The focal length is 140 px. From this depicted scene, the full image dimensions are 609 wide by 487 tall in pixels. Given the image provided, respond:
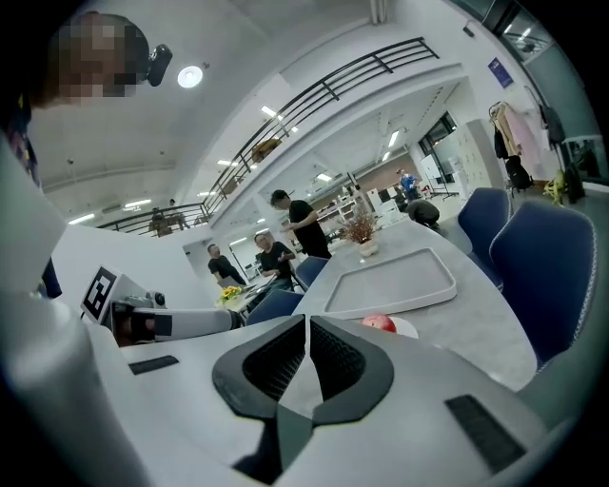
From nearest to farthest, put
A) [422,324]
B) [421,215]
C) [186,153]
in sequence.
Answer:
[422,324] < [421,215] < [186,153]

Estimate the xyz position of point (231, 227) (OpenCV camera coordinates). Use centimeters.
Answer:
(-249.3, -60.3, 449.2)

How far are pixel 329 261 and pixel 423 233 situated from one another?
61.6cm

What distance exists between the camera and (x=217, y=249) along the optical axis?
2.243 metres

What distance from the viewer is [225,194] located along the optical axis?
3.714 metres

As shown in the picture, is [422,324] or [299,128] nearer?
[422,324]

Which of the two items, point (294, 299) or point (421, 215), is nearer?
point (294, 299)

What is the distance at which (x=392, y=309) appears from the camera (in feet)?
0.995

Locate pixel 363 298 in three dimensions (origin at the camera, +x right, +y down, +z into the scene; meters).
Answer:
(0.182, 0.168, 0.428)

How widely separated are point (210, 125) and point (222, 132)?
15.25 inches

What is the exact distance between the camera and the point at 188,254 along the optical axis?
12.232ft

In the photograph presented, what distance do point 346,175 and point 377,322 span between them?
2.644m

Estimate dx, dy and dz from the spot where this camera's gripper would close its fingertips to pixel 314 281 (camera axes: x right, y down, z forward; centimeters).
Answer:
(5.6, 15.1, 70.7)

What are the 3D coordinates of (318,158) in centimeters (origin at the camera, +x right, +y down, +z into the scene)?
(30.0, -214.6, 320.3)

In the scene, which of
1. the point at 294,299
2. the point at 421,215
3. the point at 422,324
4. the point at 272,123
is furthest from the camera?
the point at 272,123

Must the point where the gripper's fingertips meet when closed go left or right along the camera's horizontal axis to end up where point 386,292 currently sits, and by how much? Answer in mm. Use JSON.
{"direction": "right", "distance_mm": 250}

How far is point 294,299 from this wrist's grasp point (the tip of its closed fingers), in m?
0.661

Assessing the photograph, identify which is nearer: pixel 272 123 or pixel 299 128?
pixel 299 128

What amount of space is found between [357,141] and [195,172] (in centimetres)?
506.4

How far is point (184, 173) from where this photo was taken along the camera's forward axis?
3.688 meters

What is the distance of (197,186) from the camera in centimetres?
450.2

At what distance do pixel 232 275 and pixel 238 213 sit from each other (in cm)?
215.1

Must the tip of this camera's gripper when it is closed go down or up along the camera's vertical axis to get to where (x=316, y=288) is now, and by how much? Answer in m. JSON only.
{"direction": "down", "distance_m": 0.162}

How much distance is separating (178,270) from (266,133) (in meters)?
3.298

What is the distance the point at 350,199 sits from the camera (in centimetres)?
248.6

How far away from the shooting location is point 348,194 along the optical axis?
2620 mm

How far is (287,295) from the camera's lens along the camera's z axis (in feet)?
2.415
